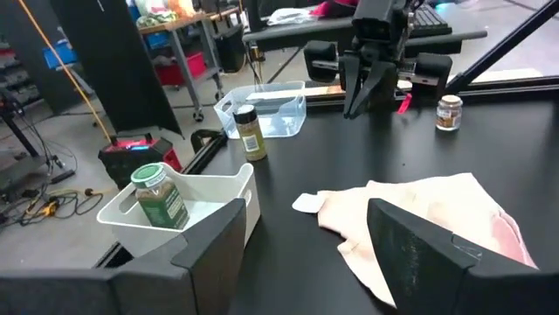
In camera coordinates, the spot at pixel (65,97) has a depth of 4.09 m.
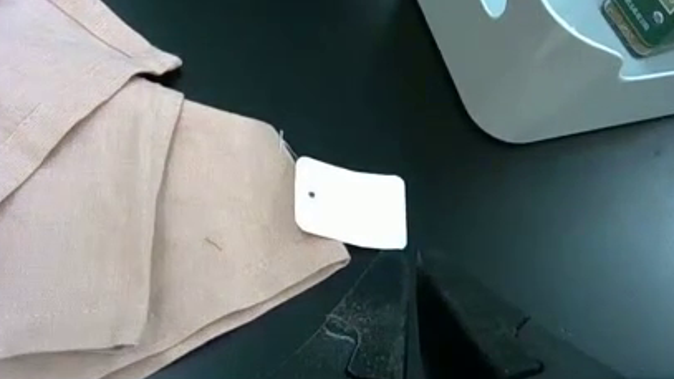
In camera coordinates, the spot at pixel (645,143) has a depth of 0.28 m.
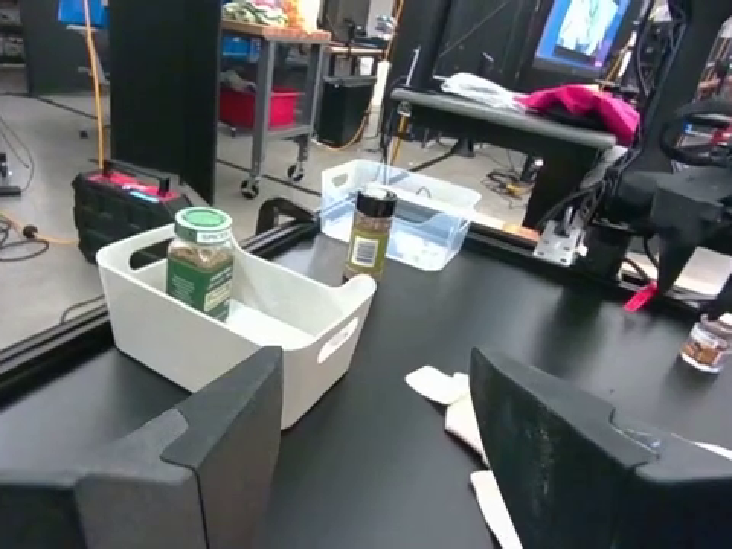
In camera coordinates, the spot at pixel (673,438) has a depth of 0.07 m.
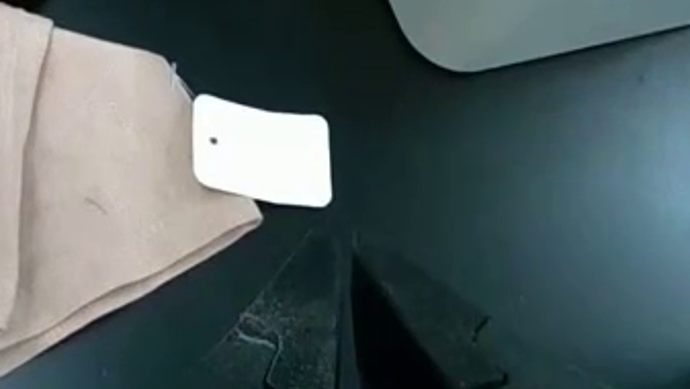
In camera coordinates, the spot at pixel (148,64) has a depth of 0.22 m.
